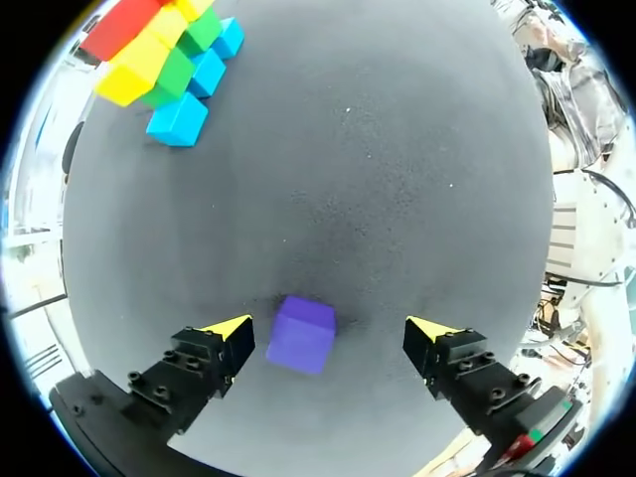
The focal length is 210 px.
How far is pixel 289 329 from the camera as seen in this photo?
92mm

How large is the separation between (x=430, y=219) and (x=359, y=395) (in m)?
0.136

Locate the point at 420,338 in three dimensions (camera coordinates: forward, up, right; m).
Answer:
(0.085, -0.045, 0.044)

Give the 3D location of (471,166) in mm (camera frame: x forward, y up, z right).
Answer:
(112, 53, 99)

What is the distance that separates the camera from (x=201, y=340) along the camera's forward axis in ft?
0.215

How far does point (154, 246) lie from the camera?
12.0 cm

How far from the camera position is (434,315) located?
0.120 m

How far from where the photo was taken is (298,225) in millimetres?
117

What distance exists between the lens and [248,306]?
12.2 cm

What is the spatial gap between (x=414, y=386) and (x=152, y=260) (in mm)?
229

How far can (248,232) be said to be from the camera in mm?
118

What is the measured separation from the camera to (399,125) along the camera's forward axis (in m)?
0.111

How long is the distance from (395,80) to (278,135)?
0.091 meters

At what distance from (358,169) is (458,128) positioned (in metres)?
0.084

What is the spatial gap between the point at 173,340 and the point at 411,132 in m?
0.167

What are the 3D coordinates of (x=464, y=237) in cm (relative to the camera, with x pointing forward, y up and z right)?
(11.6, 0.4, 8.9)

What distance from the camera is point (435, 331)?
8.0cm

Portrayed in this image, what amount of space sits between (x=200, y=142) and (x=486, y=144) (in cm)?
20.8
